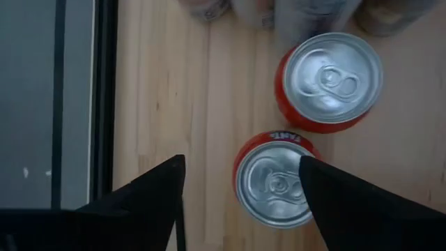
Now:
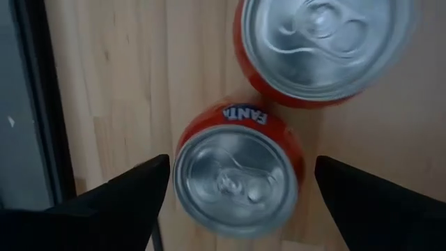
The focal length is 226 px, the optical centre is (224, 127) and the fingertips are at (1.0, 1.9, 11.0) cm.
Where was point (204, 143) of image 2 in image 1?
[259, 155]
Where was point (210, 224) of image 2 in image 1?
[260, 219]
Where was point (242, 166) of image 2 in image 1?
[285, 169]
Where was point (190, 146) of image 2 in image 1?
[249, 158]
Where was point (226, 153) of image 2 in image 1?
[274, 161]
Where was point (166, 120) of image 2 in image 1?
[203, 159]
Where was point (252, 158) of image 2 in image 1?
[292, 163]
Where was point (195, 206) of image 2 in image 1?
[249, 204]
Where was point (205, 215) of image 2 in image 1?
[257, 212]
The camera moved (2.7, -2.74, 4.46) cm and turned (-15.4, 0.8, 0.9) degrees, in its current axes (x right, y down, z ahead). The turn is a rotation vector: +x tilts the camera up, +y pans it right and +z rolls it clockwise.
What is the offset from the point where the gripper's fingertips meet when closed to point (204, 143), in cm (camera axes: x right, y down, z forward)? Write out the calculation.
In image 1: (259, 155)
Lens distortion: small
Without the rotation = (259, 155) rotated by (15.4, -0.8, -0.9) degrees = (256, 93)
Disparity in x = 256 - 204 = 52 px
Pixels from centre = 256 - 224 = 32 px
Depth = (focal length * move right - pixels from centre * move ahead) / disparity = (226 * 2.7 - 32 * 4.46) / 52 = (610.2 - 142.72) / 52 = 467.48 / 52 = 9.0 cm
Right of the camera = (x - centre x) * depth / focal length = (204 - 224) * 9.0 / 226 = -0.8 cm
Down from the camera = (y - centre y) * depth / focal length = (143 - 127) * 9.0 / 226 = 0.6 cm
From the fingertips = (right, down, depth) - fingertips = (-0.8, 0.6, 9.0) - (1.0, 1.9, 11.0) = (-1.8, -1.3, -2.0) cm
Between the fingers? no
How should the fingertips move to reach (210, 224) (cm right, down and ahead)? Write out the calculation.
In image 1: (260, 219)
Lens distortion: small
Without the rotation = (260, 219) rotated by (15.4, -0.8, -0.9) degrees = (255, 153)
Disparity in y = 153 - 224 = -71 px
Pixels from centre = 153 - 127 = 26 px
Depth = (focal length * move down - pixels from centre * move ahead) / disparity = (226 * (-2.74) - 26 * 4.46) / (-71) = (-619.24 - 115.96) / (-71) = -735.2 / (-71) = 10.4 cm
Right of the camera = (x - centre x) * depth / focal length = (210 - 224) * 10.4 / 226 = -0.6 cm
Down from the camera = (y - centre y) * depth / focal length = (224 - 127) * 10.4 / 226 = 4.5 cm
From the fingertips = (right, down, depth) - fingertips = (-0.6, 4.5, 10.4) - (1.0, 1.9, 11.0) = (-1.6, 2.6, -0.6) cm
Between the fingers? no
